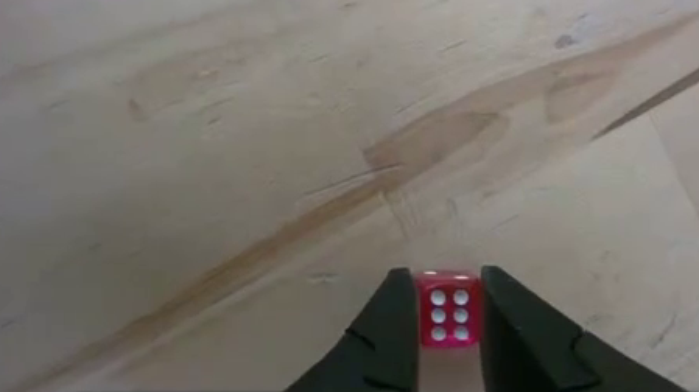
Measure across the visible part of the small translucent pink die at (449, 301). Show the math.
True span ≈ 1.6 cm
Opposite edges: (449, 271), (449, 347)
Span in pixels = 347 − 271 = 76 px
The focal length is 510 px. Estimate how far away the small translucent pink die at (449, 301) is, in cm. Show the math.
Depth = focal length × true span ÷ span in pixels = 510 × 1.6 ÷ 76 = 10.7 cm
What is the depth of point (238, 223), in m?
0.107
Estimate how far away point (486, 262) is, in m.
0.113
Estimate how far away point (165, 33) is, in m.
0.105
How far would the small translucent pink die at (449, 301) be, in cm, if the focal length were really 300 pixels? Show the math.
Depth = focal length × true span ÷ span in pixels = 300 × 1.6 ÷ 76 = 6.3 cm
